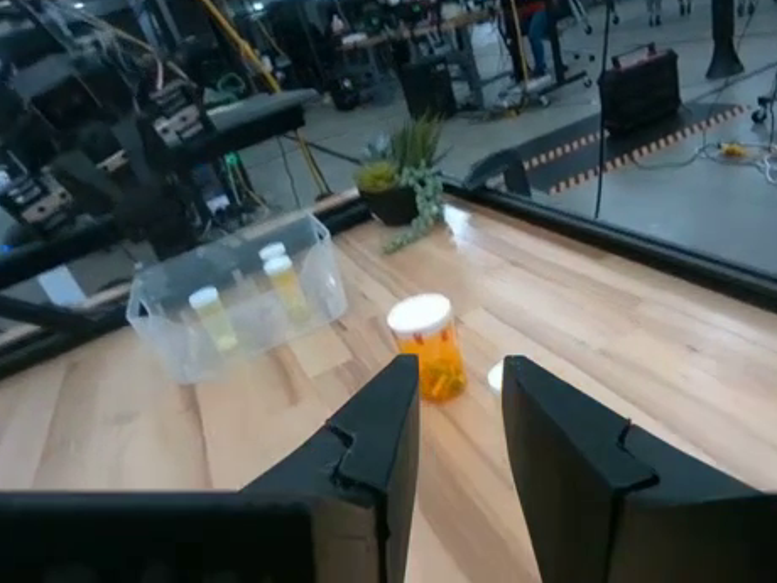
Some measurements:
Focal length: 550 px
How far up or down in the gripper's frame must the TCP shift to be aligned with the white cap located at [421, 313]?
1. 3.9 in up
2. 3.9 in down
2
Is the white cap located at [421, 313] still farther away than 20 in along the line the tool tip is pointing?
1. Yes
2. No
2
